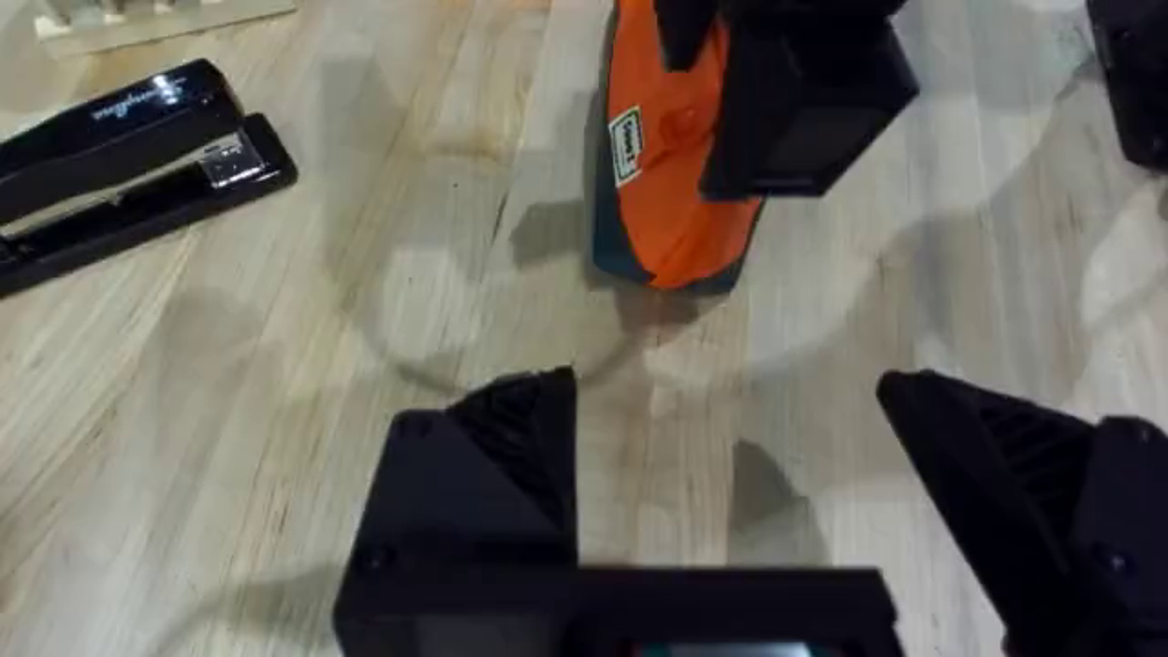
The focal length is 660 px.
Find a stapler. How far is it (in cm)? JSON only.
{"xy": [156, 156], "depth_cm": 28.6}
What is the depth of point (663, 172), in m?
0.295
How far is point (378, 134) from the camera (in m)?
0.357
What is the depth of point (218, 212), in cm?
32.5
